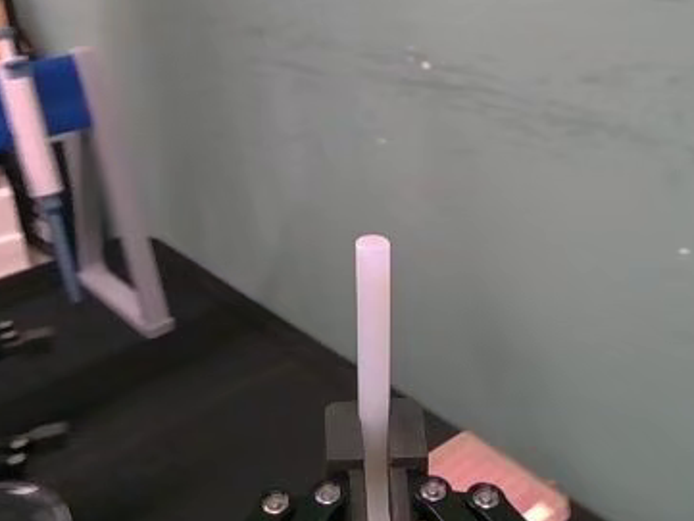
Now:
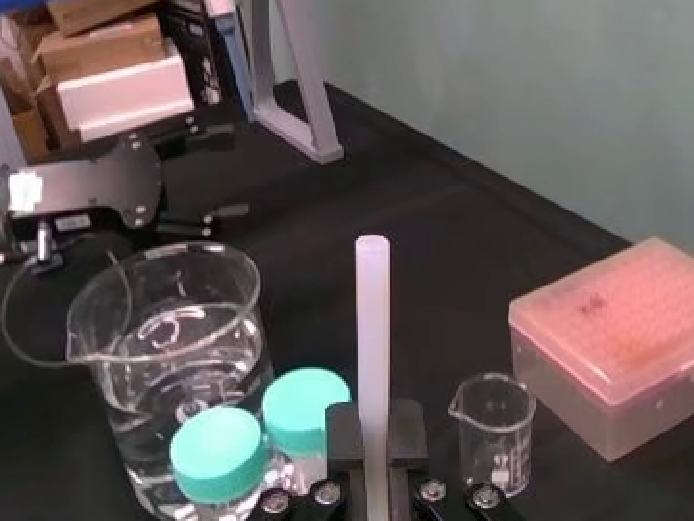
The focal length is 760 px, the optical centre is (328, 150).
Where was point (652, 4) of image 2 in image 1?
[465, 170]
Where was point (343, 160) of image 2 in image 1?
[171, 334]
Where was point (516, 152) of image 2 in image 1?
[349, 298]
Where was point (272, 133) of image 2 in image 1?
[99, 303]
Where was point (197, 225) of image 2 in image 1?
[5, 452]
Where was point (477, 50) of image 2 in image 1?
[310, 199]
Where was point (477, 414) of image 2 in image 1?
out of view
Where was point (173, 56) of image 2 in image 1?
[2, 188]
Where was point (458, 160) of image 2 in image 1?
[287, 332]
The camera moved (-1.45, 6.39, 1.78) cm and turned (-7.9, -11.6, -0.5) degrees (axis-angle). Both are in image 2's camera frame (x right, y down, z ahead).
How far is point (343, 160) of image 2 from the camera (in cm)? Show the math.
Same point in image 1: (171, 334)
Lens distortion: small
Corrected for the turn = (171, 334) rotated by (7.9, 11.6, 0.5) degrees = (328, 222)
Parallax in y = 222 - 160 = 62 px
Pixels from centre = 222 - 150 = 72 px
Depth = (focal length * move down - pixels from centre * move ahead) / parallax = (760 * 6.39 - 72 * 1.78) / 62 = (4856.4 - 128.16) / 62 = 4728.24 / 62 = 76.3 cm
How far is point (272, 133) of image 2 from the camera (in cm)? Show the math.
Same point in image 1: (99, 303)
Lens distortion: small
Corrected for the turn = (99, 303) rotated by (7.9, 11.6, 0.5) degrees = (261, 191)
Parallax in y = 191 - 133 = 58 px
Pixels from centre = 191 - 150 = 41 px
Depth = (focal length * move down - pixels from centre * move ahead) / parallax = (760 * 6.39 - 41 * 1.78) / 58 = (4856.4 - 72.98) / 58 = 4783.42 / 58 = 82.5 cm
